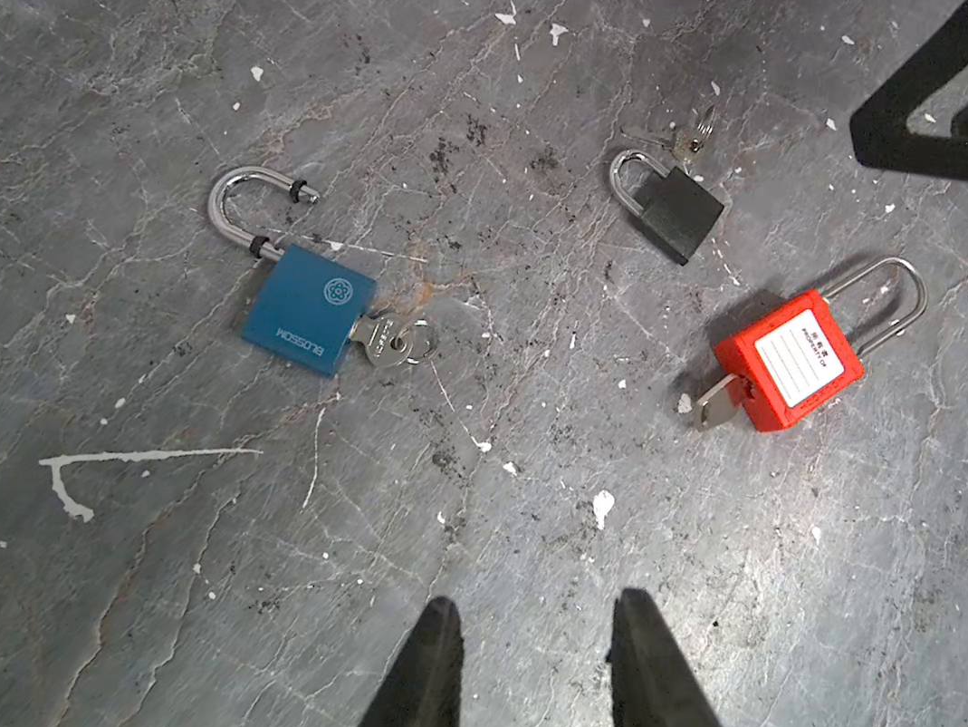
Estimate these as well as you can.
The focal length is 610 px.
If the picture were flipped upside down, would the red padlock at (789, 362) be above the black padlock at (680, 215)?
Answer:
yes
If a scanner read this picture from top to bottom, which of the red padlock at (789, 362) or the black padlock at (680, 215) would get scanned first?
Answer:
the black padlock
For someone standing across from the camera and looking straight back at it, is the red padlock at (789, 362) to the left or right of the blue padlock at (312, 302)?
Answer:
left
If the blue padlock at (312, 302) were knocked directly away from the red padlock at (789, 362), would it slide toward the left or right edge of the picture?
Answer:
left
